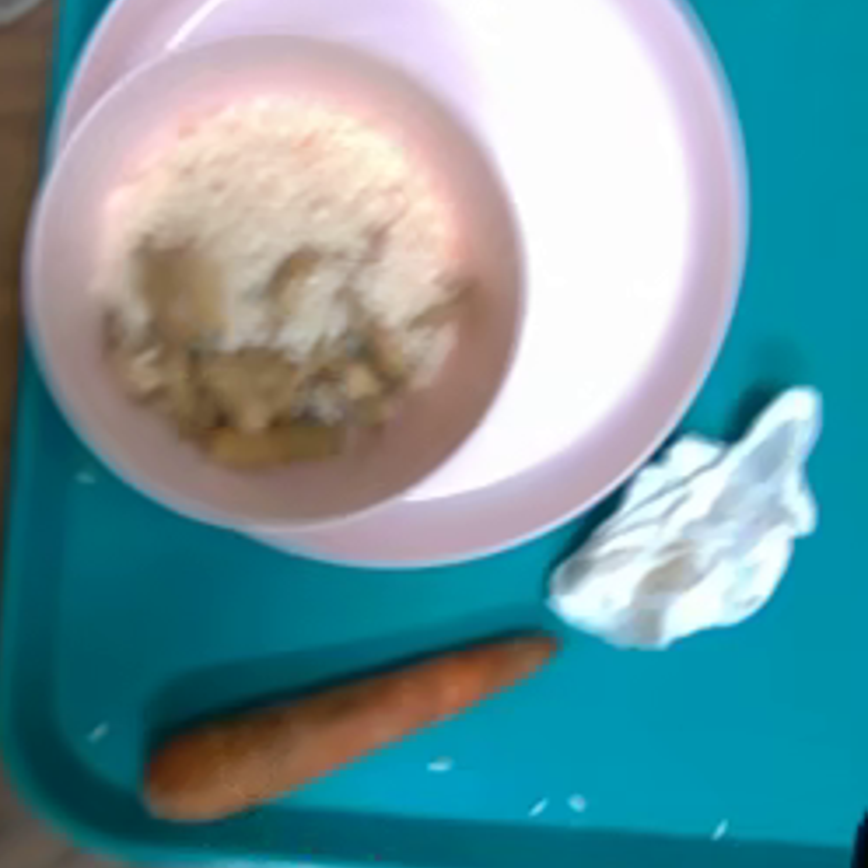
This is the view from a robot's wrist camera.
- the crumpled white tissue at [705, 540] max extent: 9.2 cm.
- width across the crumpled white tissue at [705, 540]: 5.1 cm.
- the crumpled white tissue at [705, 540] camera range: 32.8 cm.
